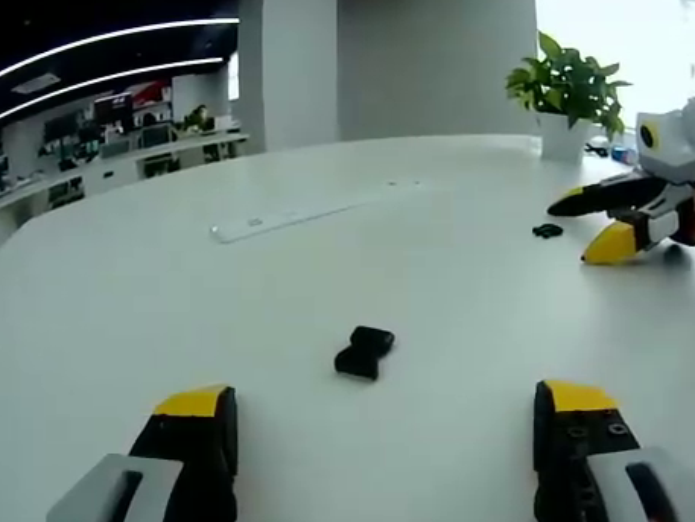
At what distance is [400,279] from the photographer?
0.674 feet

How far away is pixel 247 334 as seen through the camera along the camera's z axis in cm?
16.3

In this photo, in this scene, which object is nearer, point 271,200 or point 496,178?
point 271,200

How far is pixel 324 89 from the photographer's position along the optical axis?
8.232 ft

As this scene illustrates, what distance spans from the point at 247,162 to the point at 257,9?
237.7 centimetres

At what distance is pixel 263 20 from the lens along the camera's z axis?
2015 mm

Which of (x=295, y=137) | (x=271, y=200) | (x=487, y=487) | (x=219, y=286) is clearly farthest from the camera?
(x=295, y=137)

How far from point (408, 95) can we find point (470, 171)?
2.632 meters

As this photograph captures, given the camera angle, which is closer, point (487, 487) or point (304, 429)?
point (487, 487)

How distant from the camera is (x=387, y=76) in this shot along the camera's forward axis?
2813 mm

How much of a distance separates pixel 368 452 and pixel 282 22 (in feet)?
9.558

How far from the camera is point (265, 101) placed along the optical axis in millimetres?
2275

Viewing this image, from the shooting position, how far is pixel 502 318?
0.159m

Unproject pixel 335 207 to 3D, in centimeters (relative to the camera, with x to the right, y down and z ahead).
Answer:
(-1.3, -5.6, 33.8)

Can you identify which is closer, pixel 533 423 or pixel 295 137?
pixel 533 423

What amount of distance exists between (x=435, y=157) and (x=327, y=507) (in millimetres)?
642

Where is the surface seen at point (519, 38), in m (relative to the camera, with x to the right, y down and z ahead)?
(1.227, -1.610, 1.671)

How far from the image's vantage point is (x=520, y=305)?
0.550ft

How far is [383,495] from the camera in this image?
84 mm

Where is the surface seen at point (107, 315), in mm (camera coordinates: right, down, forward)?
(-168, 41, 176)

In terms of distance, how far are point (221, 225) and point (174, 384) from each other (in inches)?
8.37

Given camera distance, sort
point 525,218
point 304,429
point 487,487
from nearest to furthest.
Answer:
point 487,487
point 304,429
point 525,218

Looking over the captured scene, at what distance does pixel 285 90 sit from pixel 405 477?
272.8 cm
